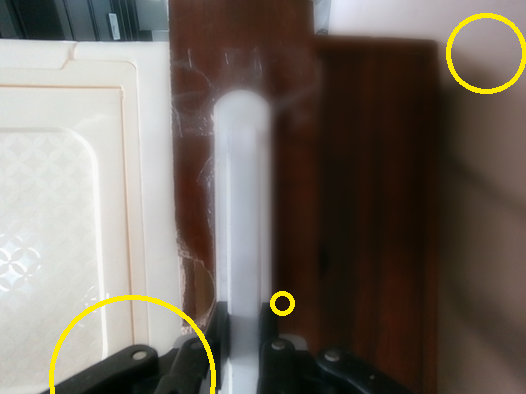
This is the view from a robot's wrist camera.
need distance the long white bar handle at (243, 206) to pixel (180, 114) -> approx. 6.8 cm
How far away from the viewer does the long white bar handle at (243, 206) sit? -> approx. 14.0 cm
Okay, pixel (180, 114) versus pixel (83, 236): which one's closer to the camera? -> pixel (180, 114)
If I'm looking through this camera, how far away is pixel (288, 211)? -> approx. 17.6 cm
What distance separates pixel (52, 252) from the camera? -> approx. 24.5 cm
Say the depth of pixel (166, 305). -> approx. 25.4 cm
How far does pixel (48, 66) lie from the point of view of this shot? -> approx. 23.3 cm
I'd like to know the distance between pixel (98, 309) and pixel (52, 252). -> approx. 5.7 cm
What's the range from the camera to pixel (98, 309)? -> approx. 25.1 cm
